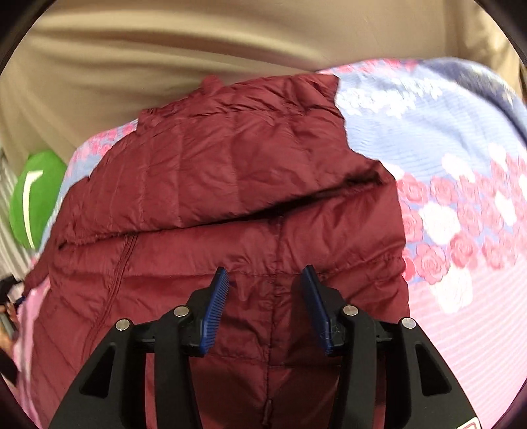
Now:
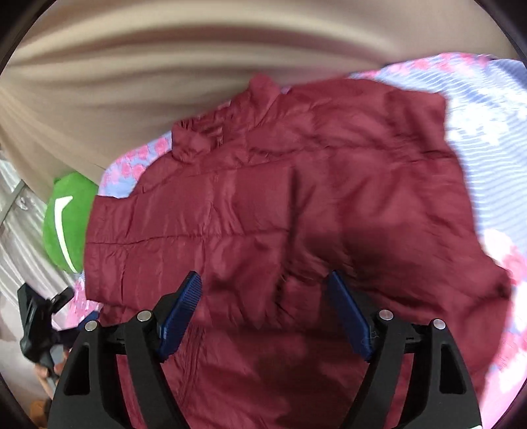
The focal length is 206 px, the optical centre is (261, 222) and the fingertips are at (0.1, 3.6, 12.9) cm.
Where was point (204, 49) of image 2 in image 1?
[175, 53]
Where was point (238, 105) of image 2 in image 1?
[192, 96]
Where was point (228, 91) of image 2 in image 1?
[186, 88]
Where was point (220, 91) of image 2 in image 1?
[180, 87]
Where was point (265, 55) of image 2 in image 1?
[217, 61]
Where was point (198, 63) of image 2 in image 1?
[170, 62]
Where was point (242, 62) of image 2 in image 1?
[200, 65]
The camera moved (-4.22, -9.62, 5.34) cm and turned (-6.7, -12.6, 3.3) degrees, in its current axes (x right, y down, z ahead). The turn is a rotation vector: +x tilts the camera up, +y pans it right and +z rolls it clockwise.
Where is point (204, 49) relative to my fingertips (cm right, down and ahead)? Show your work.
Match in image 1: (175, 53)
Lens distortion: too large to triangulate
Depth by eye ≈ 17.9 cm
Right of the camera ≈ -7.1 cm
Down from the camera ≈ -21.2 cm
From the fingertips = (right, down, depth) − fingertips = (-7.1, -21.2, 17.9) − (0.1, 3.6, 12.9) = (-7.2, -24.8, 5.0) cm
Between the fingers? no
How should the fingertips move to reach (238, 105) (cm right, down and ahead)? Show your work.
Match in image 1: (192, 96)
Lens distortion: too large to triangulate
Depth by eye ≈ 25.3 cm
Right of the camera ≈ -3.3 cm
Down from the camera ≈ -16.3 cm
From the fingertips = (right, down, depth) − fingertips = (-3.3, -16.3, 25.3) − (0.1, 3.6, 12.9) = (-3.4, -19.9, 12.4) cm
Between the fingers? no
